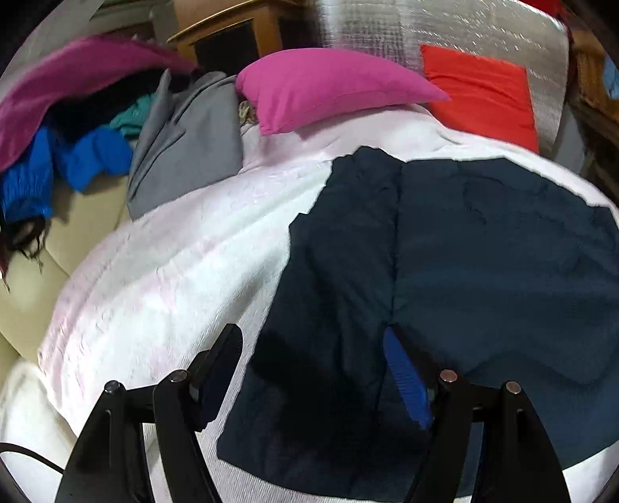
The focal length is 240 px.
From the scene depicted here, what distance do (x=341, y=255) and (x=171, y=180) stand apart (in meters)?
0.42

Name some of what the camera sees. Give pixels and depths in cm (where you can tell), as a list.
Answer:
- red cushion [481,91]: 48.6 cm
- grey garment [184,147]: 42.8 cm
- silver foil panel [430,27]
- dark navy garment [470,278]: 12.5 cm
- white bedspread [172,262]: 26.8 cm
- pink pillow [327,91]: 33.9 cm

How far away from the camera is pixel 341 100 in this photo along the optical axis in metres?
0.36

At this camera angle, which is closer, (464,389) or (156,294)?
(464,389)

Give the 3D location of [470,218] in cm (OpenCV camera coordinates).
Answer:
(13.0, -2.9, 16.5)

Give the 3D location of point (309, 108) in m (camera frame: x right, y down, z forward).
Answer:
(-0.001, -0.235, 0.352)

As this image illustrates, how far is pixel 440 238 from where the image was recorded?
0.513 ft

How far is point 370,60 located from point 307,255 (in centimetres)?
44.0

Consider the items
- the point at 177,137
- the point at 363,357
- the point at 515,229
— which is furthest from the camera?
the point at 177,137

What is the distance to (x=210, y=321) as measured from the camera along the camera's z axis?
0.20 m

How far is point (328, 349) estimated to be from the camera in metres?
0.12

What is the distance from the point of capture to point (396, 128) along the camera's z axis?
0.42 m

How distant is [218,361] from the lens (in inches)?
3.21

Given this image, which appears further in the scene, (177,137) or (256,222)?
(177,137)

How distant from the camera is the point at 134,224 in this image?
1.253 feet

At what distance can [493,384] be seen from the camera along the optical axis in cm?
8.2

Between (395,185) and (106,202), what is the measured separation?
0.52 metres

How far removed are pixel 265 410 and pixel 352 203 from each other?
16.3cm
